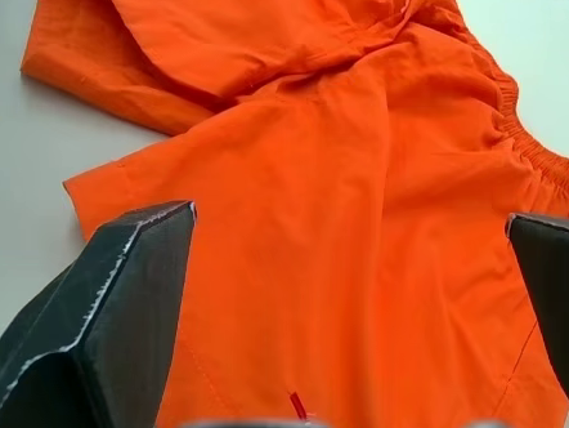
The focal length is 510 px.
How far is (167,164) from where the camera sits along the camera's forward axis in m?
0.24

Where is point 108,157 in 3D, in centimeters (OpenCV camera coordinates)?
(-8.7, -2.8, 25.6)

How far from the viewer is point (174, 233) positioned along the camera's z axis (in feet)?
0.30

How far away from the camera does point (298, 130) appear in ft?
0.95

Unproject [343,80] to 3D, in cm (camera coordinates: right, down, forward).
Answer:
(3.8, -8.7, 32.3)

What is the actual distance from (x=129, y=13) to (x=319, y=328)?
190mm

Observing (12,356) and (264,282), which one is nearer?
(12,356)

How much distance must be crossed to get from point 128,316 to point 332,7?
327 mm

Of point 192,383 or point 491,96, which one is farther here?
point 491,96

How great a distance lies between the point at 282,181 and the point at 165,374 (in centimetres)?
18.6

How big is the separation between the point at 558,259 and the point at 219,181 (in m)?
0.19

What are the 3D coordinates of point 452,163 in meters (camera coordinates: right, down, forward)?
(0.110, -0.033, 0.323)

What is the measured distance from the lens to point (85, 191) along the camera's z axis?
0.715ft

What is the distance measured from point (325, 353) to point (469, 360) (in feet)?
0.27

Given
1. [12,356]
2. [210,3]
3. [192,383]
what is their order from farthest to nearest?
[210,3]
[192,383]
[12,356]

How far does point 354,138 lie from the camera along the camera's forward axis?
0.967 ft

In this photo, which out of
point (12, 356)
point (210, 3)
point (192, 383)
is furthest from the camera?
point (210, 3)

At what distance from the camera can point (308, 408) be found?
0.701 ft

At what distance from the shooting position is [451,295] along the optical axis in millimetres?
278

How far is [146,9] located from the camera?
277 millimetres

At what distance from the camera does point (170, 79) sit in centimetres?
26.8

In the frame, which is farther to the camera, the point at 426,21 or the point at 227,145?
the point at 426,21

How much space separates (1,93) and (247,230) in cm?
13.6
